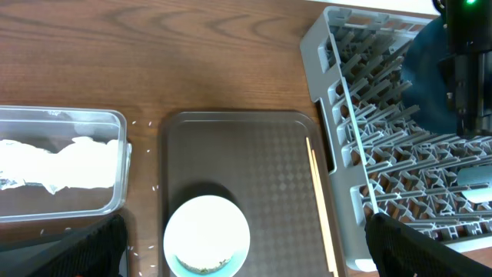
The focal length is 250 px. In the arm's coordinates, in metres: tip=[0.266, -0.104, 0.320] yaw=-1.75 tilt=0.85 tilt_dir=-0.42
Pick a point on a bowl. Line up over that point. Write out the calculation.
Bowl: at (205, 235)
Where the gripper would land: (191, 230)
Offset right in the picture ≈ 0.022 m
Offset up in the picture ≈ -0.007 m
Picture right, in the arm's axes = (cos(yaw), sin(yaw)) = (cos(-1.75), sin(-1.75)) = (-0.178, -0.984)
Picture up, in the arm's axes = (-sin(yaw), cos(yaw)) = (0.984, -0.178)
Move = offset right * picture right + offset up * picture up = 0.022 * (-0.178, -0.984) + (-0.007) * (0.984, -0.178) = (-0.011, -0.020) m
Target = tip + move = (0.266, -0.104) + (-0.011, -0.020) = (0.255, -0.124) m
Distance to move = sqrt((-0.011)^2 + (-0.020)^2) = 0.023 m
Lined up to begin with (within 0.02 m)? 0.023 >= 0.02, so no
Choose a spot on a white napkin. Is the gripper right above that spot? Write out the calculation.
White napkin: at (62, 161)
Where the gripper would land: (191, 230)
Offset right in the picture ≈ -0.188 m
Offset up in the picture ≈ 0.089 m
Picture right, in the arm's axes = (cos(yaw), sin(yaw)) = (cos(-1.75), sin(-1.75)) = (-0.178, -0.984)
Picture up, in the arm's axes = (-sin(yaw), cos(yaw)) = (0.984, -0.178)
Move = offset right * picture right + offset up * picture up = -0.188 * (-0.178, -0.984) + 0.089 * (0.984, -0.178) = (0.121, 0.169) m
Target = tip + move = (0.266, -0.104) + (0.121, 0.169) = (0.387, 0.065) m
Distance to move = sqrt(0.121^2 + 0.169^2) = 0.208 m
Lined up (within 0.02 m)? 0.208 >= 0.02, so no
